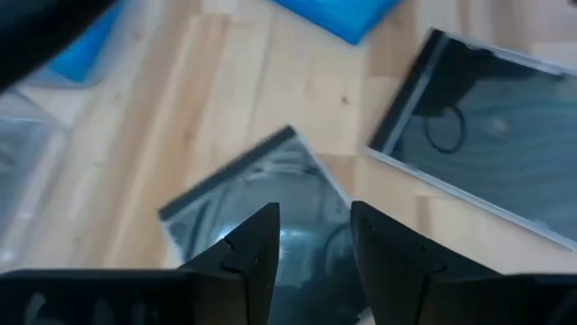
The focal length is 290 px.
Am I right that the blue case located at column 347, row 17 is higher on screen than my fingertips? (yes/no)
Yes.
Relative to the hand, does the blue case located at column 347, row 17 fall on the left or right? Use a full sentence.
To line up with the blue case located at column 347, row 17, the gripper must shift right.
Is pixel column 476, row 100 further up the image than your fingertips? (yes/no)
Yes.
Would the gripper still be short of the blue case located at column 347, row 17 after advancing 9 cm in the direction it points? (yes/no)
Yes
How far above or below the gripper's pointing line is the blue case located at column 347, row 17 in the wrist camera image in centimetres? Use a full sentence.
From the hand camera's perspective, the blue case located at column 347, row 17 is offset from the gripper centerline by 9 cm up.
